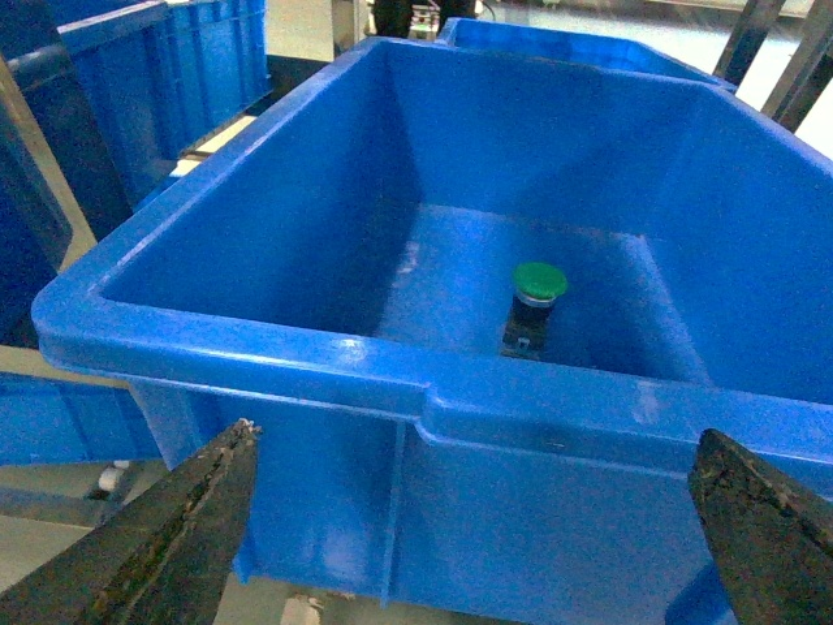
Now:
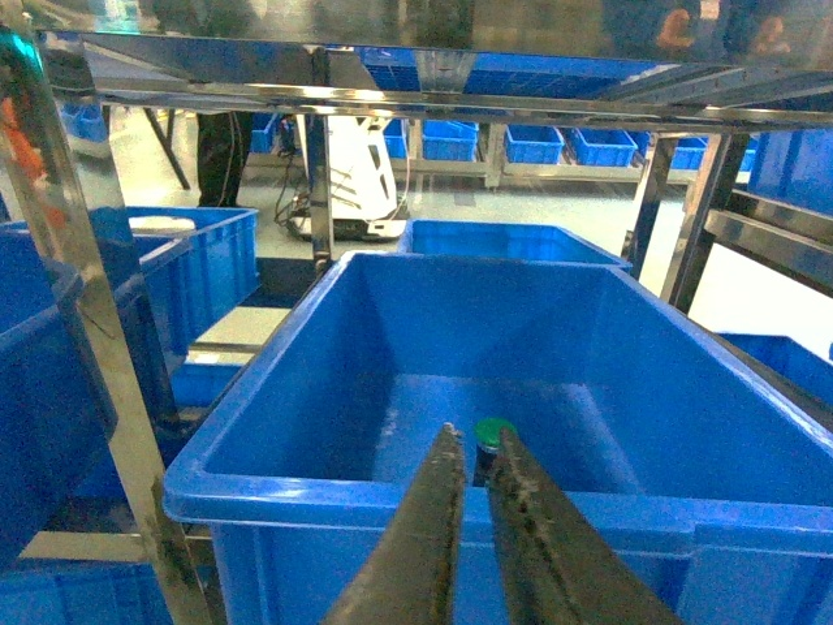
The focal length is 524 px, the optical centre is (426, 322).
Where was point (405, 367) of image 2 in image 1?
[433, 195]
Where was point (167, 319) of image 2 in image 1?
[147, 111]
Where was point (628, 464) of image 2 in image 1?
[688, 333]
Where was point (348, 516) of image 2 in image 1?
[311, 392]
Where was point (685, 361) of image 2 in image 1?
[812, 210]
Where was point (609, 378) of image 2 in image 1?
[681, 229]
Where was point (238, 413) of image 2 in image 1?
[171, 217]
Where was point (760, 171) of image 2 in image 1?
out of view
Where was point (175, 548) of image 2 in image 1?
hidden
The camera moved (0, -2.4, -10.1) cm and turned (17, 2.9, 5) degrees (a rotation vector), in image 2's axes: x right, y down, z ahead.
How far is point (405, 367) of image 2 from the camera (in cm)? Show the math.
Same point in image 1: (433, 195)
Lens distortion: small
Without the rotation = (433, 195) rotated by (-17, -2.9, -5) degrees = (402, 354)
Shift in y = 354 - 367 = -13 px
Pixels from centre = 354 - 322 = 32 px
Depth = (focal length · move down - pixels from centre · move ahead) / shift = (524 · (-2.4) - 32 · (-10.1)) / (-13) = (-1257.6 - (-323.2)) / (-13) = -934.4 / (-13) = 71.9 cm
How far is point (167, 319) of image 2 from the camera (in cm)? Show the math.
Same point in image 1: (147, 111)
Lens distortion: small
Without the rotation = (147, 111) rotated by (-17, -2.9, -5) degrees = (121, 298)
Shift in x = 121 - 167 = -46 px
Pixels from centre = 121 - 426 = -305 px
Depth = (focal length · move right - pixels from centre · move ahead) / shift = (524 · 0 - (-305) · (-10.1)) / (-46) = (0 - 3080.5) / (-46) = -3080.5 / (-46) = 67.0 cm
